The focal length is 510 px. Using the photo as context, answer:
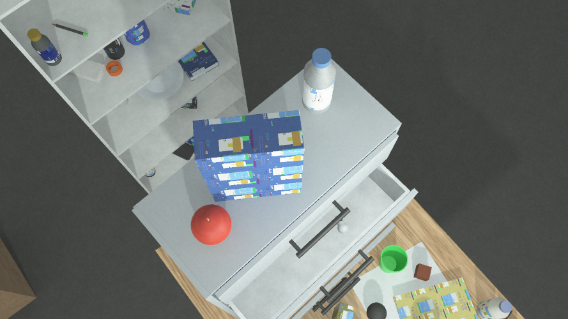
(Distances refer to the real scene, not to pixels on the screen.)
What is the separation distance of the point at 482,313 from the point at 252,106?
1538mm

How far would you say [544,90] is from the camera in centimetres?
262.2

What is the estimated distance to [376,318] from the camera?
4.673 feet

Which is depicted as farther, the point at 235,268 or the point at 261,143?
the point at 235,268

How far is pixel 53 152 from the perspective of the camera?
8.275 feet

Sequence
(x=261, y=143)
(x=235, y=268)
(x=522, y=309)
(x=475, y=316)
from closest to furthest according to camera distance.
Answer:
(x=261, y=143) → (x=235, y=268) → (x=475, y=316) → (x=522, y=309)

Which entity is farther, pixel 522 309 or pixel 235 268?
pixel 522 309

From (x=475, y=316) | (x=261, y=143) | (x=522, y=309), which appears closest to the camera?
(x=261, y=143)

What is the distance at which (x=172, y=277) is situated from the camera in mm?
2307

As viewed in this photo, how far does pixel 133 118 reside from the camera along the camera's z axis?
1.955 m

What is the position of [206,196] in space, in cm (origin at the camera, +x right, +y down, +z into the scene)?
(-13.6, 6.4, 89.4)

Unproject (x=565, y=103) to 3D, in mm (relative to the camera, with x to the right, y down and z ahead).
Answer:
(1427, -283, 2596)

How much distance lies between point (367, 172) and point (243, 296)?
37.5 cm

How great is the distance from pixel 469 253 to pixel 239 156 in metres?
1.923

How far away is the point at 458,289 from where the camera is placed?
1.480 metres

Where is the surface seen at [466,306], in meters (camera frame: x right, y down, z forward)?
(0.522, 0.420, 1.463)

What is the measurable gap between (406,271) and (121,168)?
1.536 metres

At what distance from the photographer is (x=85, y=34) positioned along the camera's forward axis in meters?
1.417

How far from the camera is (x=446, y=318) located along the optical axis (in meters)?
1.452

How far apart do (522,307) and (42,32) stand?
215.9cm

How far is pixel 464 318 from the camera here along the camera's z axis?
1.453m

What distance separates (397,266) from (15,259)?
69.85 inches
